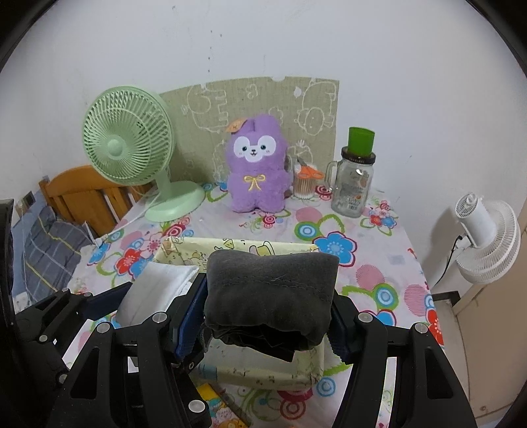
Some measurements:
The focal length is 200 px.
Input: hey, in this photo is the green desk fan on the left or right side of the cotton-swab holder at (305,184)?
Output: left
Input: Considering the gripper fingers open to 60 millimetres, is the purple plush toy narrow enough to fit between them?
Output: no
Input: Tell me whether the folded dark grey cloth at (270,290) needs to go down or up in the image to reach the green desk fan.
Output: up
Input: Someone wants to drag the green desk fan to the purple plush toy. Do they drag it right or left in the picture?
Output: right
Input: Does moving the cotton-swab holder at (305,184) to where the folded dark grey cloth at (270,290) is mean moving it farther from the camera or closer to the camera?
Output: closer
Input: In the picture, would the green desk fan be moved right or left to get to the folded dark grey cloth at (270,290)?
Output: right
Input: For the folded dark grey cloth at (270,290) to reach the purple plush toy, which vertical direction in the image does it need to move?
Output: up
